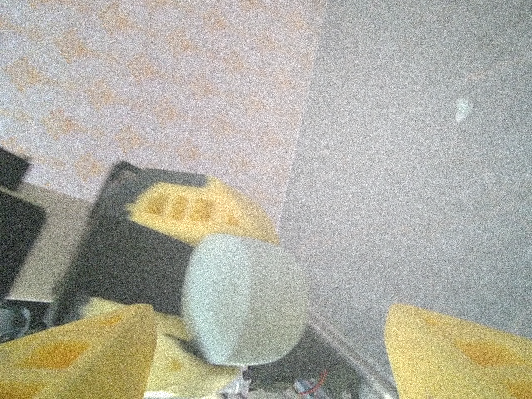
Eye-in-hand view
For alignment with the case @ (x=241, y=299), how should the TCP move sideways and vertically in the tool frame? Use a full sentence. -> Aligning the claw with the case @ (x=241, y=299) in the gripper's frame takes 8 mm to the left and 8 mm up.
